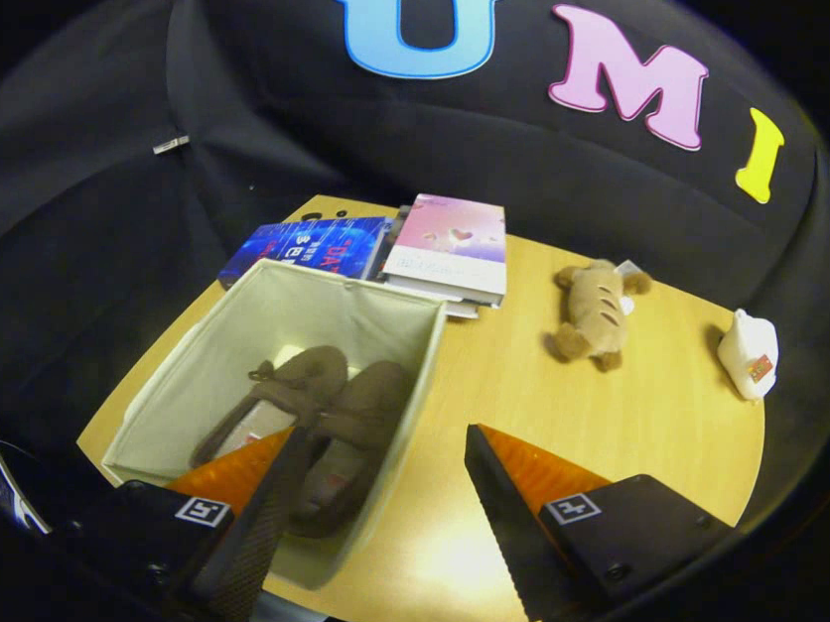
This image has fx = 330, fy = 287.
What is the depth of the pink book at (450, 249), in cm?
46.8
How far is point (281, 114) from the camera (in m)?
0.64
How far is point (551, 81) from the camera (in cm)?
40.5
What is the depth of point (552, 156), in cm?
52.5
